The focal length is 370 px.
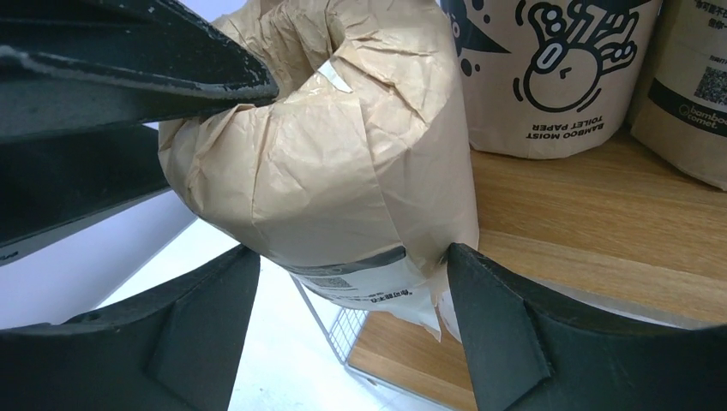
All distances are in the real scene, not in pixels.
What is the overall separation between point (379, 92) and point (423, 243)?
2.17 inches

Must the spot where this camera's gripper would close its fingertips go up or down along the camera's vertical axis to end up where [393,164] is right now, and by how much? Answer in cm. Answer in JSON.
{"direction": "up", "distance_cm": 2.9}

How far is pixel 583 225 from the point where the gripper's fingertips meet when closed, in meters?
0.118

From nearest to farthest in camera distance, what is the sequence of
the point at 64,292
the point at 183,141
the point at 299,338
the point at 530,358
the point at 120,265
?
the point at 530,358, the point at 183,141, the point at 299,338, the point at 64,292, the point at 120,265

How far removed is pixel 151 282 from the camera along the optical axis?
0.545 m

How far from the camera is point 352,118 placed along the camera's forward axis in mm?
97

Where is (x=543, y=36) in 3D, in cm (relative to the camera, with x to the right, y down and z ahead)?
(8.2, -7.6, 16.5)

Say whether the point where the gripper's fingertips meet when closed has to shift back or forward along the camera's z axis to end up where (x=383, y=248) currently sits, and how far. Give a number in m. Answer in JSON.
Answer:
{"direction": "back", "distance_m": 0.028}

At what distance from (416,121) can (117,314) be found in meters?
0.085

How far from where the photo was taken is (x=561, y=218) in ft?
0.617

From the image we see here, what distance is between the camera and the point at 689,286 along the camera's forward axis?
154 mm

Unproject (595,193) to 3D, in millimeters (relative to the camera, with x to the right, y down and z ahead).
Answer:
(124, -6, 195)

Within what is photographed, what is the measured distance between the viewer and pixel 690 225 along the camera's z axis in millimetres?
172

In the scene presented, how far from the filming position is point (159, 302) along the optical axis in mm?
84

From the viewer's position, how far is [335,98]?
9.9 cm

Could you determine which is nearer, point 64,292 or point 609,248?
point 609,248

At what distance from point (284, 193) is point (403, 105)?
0.133ft

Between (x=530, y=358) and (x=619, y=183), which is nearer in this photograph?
(x=530, y=358)

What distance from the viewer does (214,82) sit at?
98mm

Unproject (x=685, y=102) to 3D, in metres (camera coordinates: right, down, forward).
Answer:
(0.154, -0.049, 0.174)

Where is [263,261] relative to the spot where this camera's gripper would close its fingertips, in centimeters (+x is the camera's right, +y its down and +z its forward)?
(-13.5, 6.3, 38.1)

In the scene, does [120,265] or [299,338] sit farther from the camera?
[120,265]

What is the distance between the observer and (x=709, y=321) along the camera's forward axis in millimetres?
145

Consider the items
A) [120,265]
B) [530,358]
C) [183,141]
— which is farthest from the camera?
[120,265]

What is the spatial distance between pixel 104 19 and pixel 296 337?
1.360 ft

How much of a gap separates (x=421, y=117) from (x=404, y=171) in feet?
0.052

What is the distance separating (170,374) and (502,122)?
0.629ft
